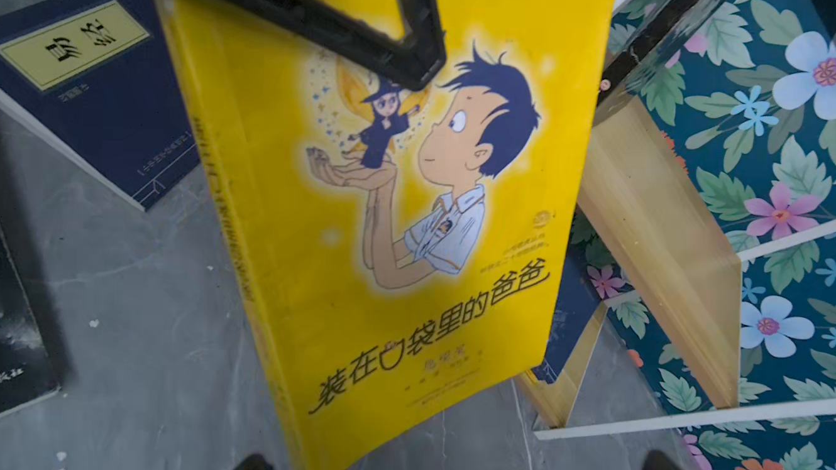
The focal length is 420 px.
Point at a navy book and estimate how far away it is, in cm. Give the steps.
Pixel: (70, 62)
Opposite edges: (40, 2), (105, 184)
Span in pixels = sqrt((105 - 40)^2 + (184 - 2)^2) = 193 px
True span ≈ 12.2 cm
Distance from the camera = focal length * true span / span in pixels = 420 * 12.2 / 193 = 26.5 cm
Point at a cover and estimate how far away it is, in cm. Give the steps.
Pixel: (397, 201)
Opposite edges: (226, 237), (588, 136)
Span in pixels = sqrt((588 - 226)^2 + (237 - 136)^2) = 376 px
True span ≈ 14.7 cm
Distance from the camera = focal length * true span / span in pixels = 420 * 14.7 / 376 = 16.4 cm
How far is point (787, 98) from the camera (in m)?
0.45
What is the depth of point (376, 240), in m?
0.16
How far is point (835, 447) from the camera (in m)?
0.57
